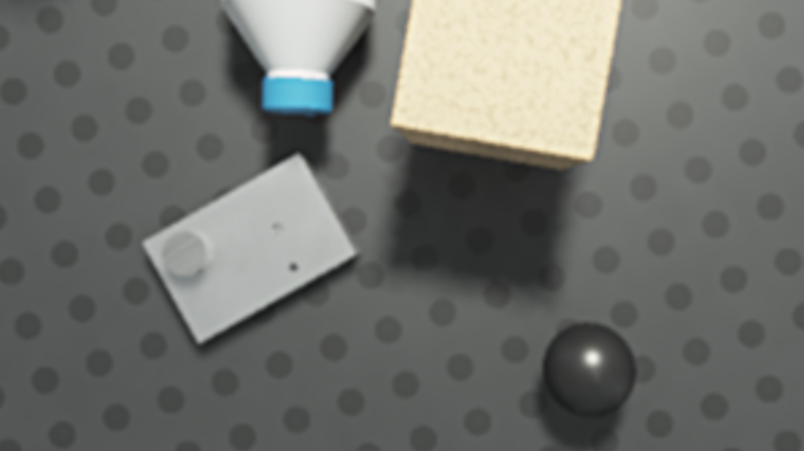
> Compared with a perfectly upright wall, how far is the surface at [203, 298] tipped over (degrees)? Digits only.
90
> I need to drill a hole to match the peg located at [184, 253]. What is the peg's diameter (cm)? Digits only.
2
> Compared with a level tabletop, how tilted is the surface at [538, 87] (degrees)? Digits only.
0
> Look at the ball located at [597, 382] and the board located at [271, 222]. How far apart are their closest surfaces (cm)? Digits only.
10
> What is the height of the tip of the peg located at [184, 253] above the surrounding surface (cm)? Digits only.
1
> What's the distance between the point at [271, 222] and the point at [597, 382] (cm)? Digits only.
17
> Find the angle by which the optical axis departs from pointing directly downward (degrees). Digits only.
6
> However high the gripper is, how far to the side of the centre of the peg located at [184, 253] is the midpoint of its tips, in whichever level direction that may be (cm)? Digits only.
12
